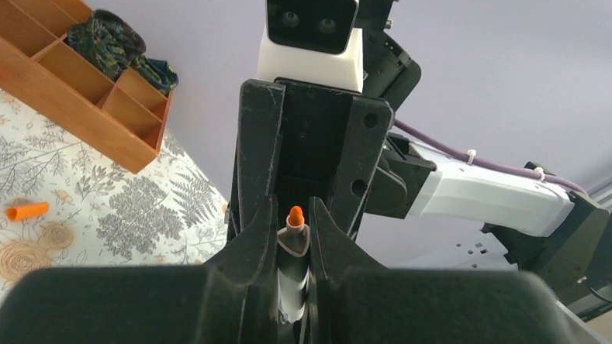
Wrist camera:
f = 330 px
Operator: If I add a logo on one half, which half makes it overlap the orange cap @ 18,212, right or left?
Options: right | left
Robot: left
Operator: To reach the orange cap @ 18,212 from the image centre, should the gripper move away from or towards the image's right edge?
Options: away from | towards
Robot: away from
